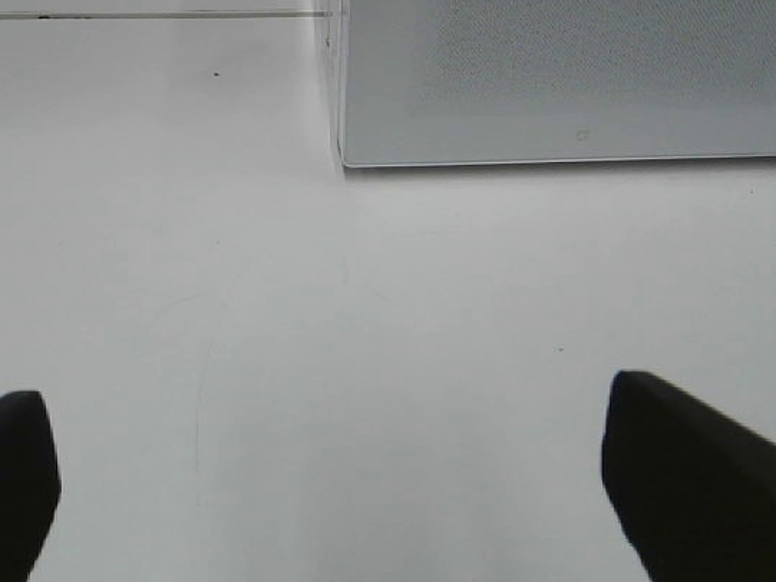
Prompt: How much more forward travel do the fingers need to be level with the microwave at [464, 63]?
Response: 0.393 m

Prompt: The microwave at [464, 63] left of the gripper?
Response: no

